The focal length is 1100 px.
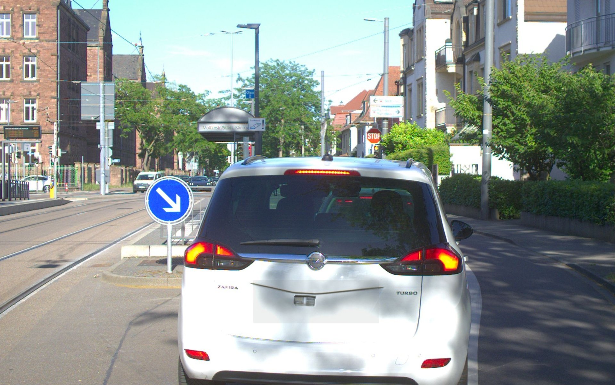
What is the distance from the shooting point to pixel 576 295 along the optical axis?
47.6 ft

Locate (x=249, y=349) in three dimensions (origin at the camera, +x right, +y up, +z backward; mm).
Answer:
(-318, -910, -6243)

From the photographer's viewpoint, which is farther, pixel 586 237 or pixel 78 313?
pixel 586 237

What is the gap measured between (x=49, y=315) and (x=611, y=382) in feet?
19.9

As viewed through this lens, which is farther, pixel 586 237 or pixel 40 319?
pixel 586 237

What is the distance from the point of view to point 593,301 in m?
13.8

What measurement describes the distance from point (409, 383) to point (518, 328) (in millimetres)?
5656

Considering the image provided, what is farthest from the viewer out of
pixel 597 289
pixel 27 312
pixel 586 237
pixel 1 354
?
pixel 586 237

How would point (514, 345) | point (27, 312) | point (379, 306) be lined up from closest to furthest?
point (379, 306), point (514, 345), point (27, 312)

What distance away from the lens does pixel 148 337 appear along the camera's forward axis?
1012 cm

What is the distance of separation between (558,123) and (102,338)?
71.9 feet

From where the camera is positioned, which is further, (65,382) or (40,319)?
(40,319)

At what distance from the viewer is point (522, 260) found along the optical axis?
20.1 m

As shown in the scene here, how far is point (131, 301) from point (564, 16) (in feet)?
131

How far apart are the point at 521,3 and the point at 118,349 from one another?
144 ft

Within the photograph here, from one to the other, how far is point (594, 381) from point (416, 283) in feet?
9.63

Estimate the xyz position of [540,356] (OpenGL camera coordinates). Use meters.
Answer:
(2.06, -1.46, -9.64)

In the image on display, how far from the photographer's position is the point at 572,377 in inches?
340

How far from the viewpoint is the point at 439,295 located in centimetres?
626

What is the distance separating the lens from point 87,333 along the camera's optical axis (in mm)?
10515

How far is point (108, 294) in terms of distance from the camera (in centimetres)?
1363

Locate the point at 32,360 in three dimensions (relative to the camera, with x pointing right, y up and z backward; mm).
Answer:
(-2230, -1392, -8974)

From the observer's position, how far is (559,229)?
28110 millimetres
